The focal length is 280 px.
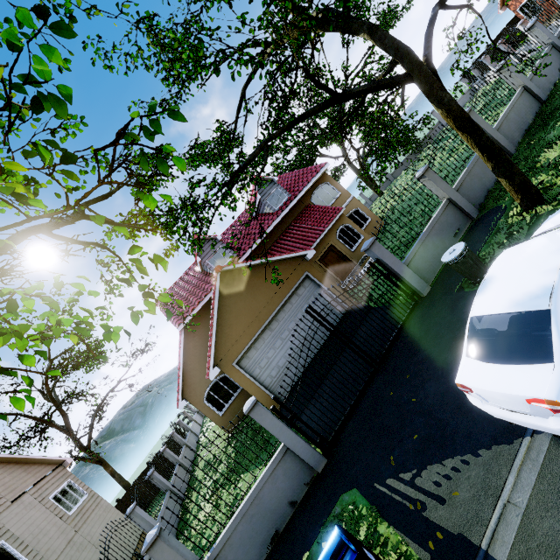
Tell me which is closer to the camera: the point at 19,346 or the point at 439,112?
the point at 19,346

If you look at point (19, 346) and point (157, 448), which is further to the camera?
point (157, 448)

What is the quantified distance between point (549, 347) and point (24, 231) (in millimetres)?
9091

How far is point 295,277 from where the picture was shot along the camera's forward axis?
498 inches

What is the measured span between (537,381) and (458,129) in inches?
266

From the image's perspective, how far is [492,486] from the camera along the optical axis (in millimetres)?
3877

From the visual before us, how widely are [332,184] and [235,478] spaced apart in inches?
747

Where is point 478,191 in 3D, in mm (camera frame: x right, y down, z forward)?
(7316, -3278, 10336)

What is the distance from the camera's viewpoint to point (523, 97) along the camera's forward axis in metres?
12.0

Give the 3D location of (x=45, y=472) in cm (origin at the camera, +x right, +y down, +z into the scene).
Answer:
(-1245, 1026, 1489)

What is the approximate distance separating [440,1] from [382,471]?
12.8 metres

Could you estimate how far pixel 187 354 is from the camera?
16.6m

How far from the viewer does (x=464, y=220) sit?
9922 mm

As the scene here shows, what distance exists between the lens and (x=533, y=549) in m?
3.13

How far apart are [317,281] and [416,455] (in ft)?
27.3

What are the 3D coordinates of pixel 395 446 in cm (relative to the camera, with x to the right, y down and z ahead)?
(233, 335, 563)

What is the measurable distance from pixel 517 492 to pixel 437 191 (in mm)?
9039

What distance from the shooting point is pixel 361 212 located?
21094mm

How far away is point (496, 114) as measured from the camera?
1705 centimetres

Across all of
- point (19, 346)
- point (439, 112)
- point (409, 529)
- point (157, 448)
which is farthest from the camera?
point (157, 448)

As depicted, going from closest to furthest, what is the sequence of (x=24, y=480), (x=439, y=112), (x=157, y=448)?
(x=439, y=112)
(x=24, y=480)
(x=157, y=448)

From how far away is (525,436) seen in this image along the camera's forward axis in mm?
3980

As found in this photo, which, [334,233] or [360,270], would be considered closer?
[360,270]
